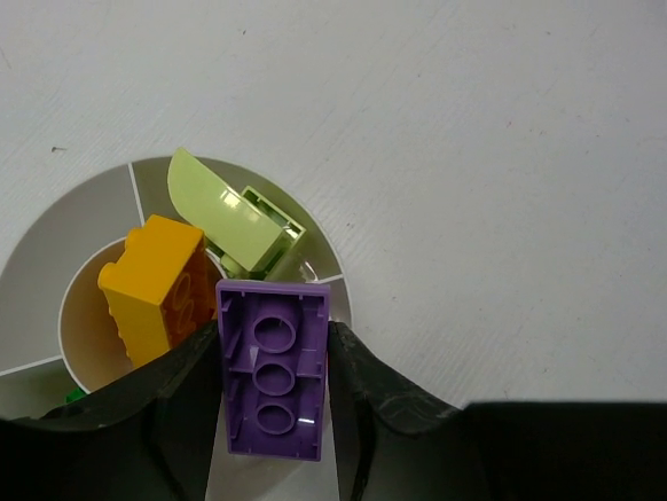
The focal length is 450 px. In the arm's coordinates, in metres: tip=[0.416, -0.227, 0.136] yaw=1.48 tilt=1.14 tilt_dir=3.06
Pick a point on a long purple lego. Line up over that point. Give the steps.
Long purple lego: at (273, 323)
Where the gripper would land: (275, 330)
Error right in the picture ≈ -0.001 m
Error up in the picture ≈ 0.000 m
Picture right, in the arm's axes = (cos(yaw), sin(yaw)) = (cos(1.48), sin(1.48)) = (0.091, 0.996)
Picture up, in the arm's axes = (-sin(yaw), cos(yaw)) = (-0.996, 0.091)
Move = error right × picture right + error up × picture up = -0.001 × (0.091, 0.996) + 0.000 × (-0.996, 0.091) = (0.000, -0.001) m
Goal = tip + move = (0.416, -0.227) + (0.000, -0.001) = (0.416, -0.228) m
Distance to move = √(0.000² + (-0.001)²) = 0.001 m
Lined up before the move (within 0.02 m)? 0.001 < 0.02, so yes
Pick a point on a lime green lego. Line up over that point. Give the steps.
Lime green lego: at (250, 232)
Where the gripper would land: (275, 330)
Error right in the picture ≈ -0.010 m
Error up in the picture ≈ 0.033 m
Picture right, in the arm's axes = (cos(yaw), sin(yaw)) = (cos(1.48), sin(1.48)) = (0.091, 0.996)
Picture up, in the arm's axes = (-sin(yaw), cos(yaw)) = (-0.996, 0.091)
Move = error right × picture right + error up × picture up = -0.010 × (0.091, 0.996) + 0.033 × (-0.996, 0.091) = (-0.034, -0.007) m
Goal = tip + move = (0.416, -0.227) + (-0.034, -0.007) = (0.382, -0.234) m
Distance to move = √((-0.034)² + (-0.007)²) = 0.035 m
Lined up before the move (within 0.02 m)? 0.035 ≥ 0.02, so no
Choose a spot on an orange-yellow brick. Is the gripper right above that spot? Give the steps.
Orange-yellow brick: at (156, 287)
Where the gripper would land: (275, 330)
Error right in the picture ≈ -0.035 m
Error up in the picture ≈ 0.009 m
Picture right, in the arm's axes = (cos(yaw), sin(yaw)) = (cos(1.48), sin(1.48)) = (0.091, 0.996)
Picture up, in the arm's axes = (-sin(yaw), cos(yaw)) = (-0.996, 0.091)
Move = error right × picture right + error up × picture up = -0.035 × (0.091, 0.996) + 0.009 × (-0.996, 0.091) = (-0.012, -0.034) m
Goal = tip + move = (0.416, -0.227) + (-0.012, -0.034) = (0.404, -0.261) m
Distance to move = √((-0.012)² + (-0.034)²) = 0.036 m
Lined up (within 0.02 m)? 0.036 ≥ 0.02, so no
